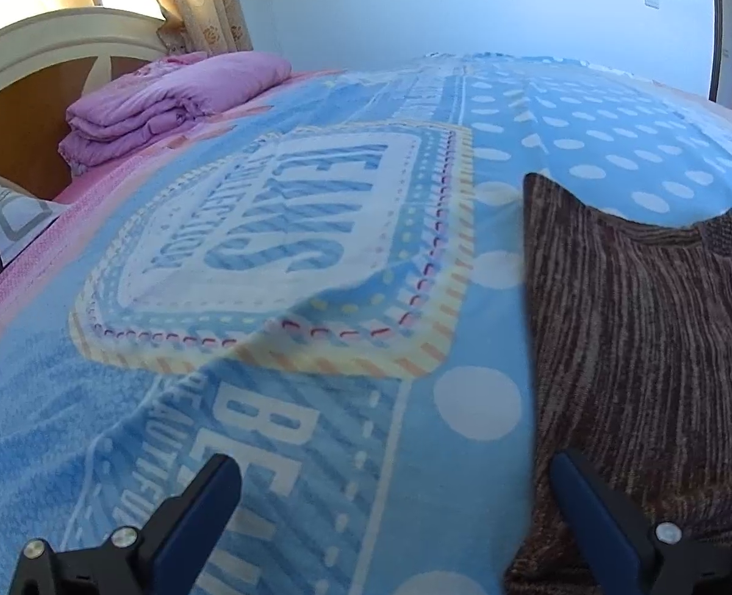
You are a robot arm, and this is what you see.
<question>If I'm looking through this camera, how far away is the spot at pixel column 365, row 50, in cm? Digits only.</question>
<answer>160.1</answer>
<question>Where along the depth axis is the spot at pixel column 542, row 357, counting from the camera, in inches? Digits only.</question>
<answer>4.5</answer>
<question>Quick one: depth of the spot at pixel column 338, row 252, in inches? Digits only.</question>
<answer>7.3</answer>
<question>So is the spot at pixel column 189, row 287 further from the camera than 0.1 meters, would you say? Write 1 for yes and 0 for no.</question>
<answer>1</answer>
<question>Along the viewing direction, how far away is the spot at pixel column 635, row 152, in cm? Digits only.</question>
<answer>26.3</answer>
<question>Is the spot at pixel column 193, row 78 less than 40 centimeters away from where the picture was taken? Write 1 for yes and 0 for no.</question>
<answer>0</answer>
